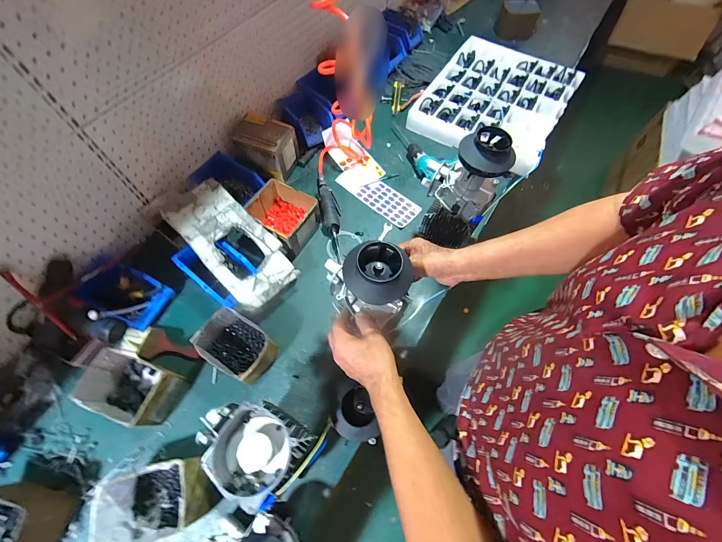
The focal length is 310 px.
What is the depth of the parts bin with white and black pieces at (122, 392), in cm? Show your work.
Opposite edges: (83, 369), (174, 409)
Actual size across the view ~ 20.4 cm
Size in the image = sqrt((174 - 83)**2 + (409 - 369)**2) = 99 px
Distance = focal length * actual size / size in the image = 310 * 20.4 / 99 = 63.9 cm
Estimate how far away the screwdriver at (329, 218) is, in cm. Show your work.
Opposite edges: (319, 174), (340, 264)
Actual size across the view ~ 26.0 cm
Size in the image = sqrt((340 - 319)**2 + (264 - 174)**2) = 92 px
Distance = focal length * actual size / size in the image = 310 * 26.0 / 92 = 87.6 cm
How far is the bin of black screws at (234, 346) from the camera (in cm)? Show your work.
Opposite edges: (206, 322), (264, 372)
Actual size across the view ~ 16.9 cm
Size in the image = sqrt((264 - 206)**2 + (372 - 322)**2) = 77 px
Distance = focal length * actual size / size in the image = 310 * 16.9 / 77 = 68.0 cm
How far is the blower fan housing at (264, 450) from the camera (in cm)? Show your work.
Opposite edges: (202, 417), (294, 480)
Actual size across the view ~ 17.8 cm
Size in the image = sqrt((294 - 202)**2 + (480 - 417)**2) = 112 px
Distance = focal length * actual size / size in the image = 310 * 17.8 / 112 = 49.3 cm
